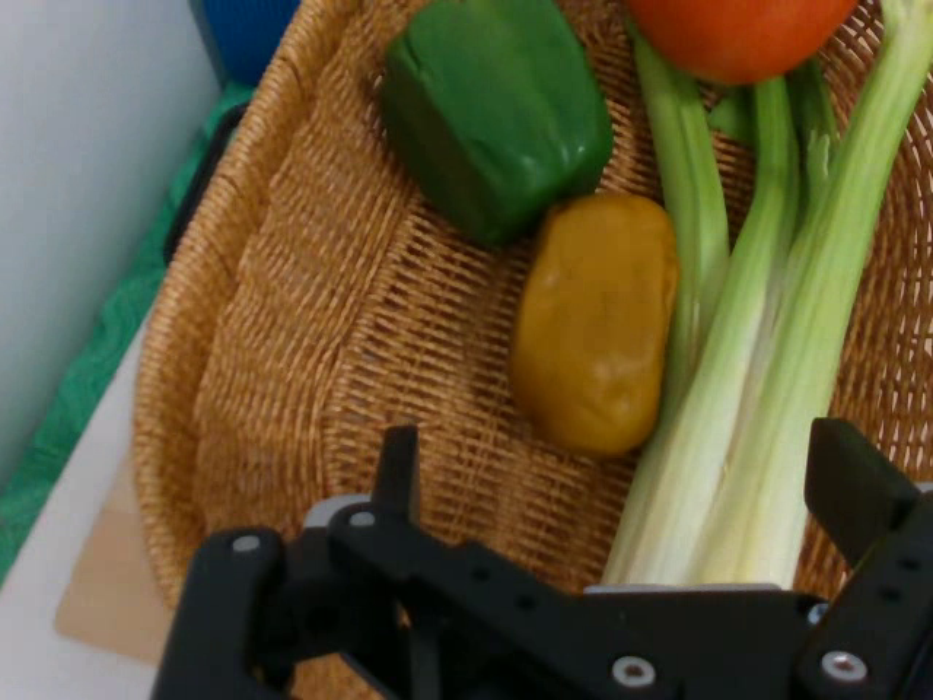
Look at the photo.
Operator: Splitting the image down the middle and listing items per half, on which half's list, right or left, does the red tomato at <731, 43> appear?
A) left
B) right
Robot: B) right
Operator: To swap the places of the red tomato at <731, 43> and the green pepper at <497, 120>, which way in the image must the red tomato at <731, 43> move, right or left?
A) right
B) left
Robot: B) left
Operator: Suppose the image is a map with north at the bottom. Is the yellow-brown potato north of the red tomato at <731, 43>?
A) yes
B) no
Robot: A) yes
